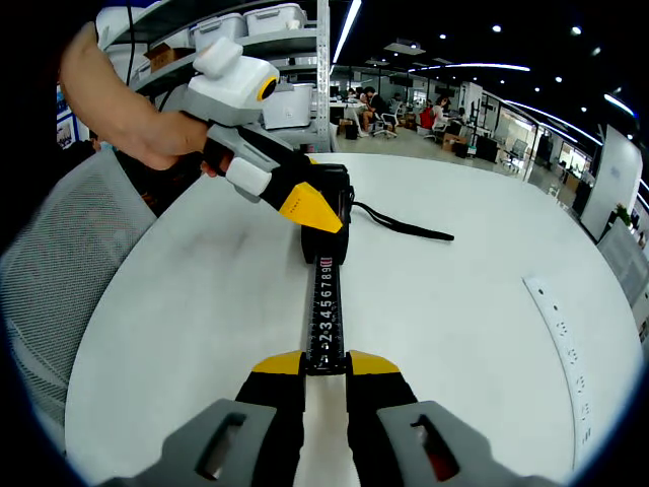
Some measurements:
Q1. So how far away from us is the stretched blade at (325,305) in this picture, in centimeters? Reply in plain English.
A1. The camera is separated from the stretched blade at (325,305) by 14.9 cm.

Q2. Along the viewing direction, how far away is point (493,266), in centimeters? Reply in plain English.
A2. The range from the camera to point (493,266) is 21.3 cm.

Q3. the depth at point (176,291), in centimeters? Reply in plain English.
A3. Point (176,291) lies at roughly 18.6 cm from the camera.

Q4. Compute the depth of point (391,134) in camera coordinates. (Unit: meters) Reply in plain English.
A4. Along the camera's viewing axis, point (391,134) is 3.725 m out.

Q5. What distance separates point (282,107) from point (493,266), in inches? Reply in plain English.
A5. distance from point (282,107) to point (493,266) is roughly 46.3 in

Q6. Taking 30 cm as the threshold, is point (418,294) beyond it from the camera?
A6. nope

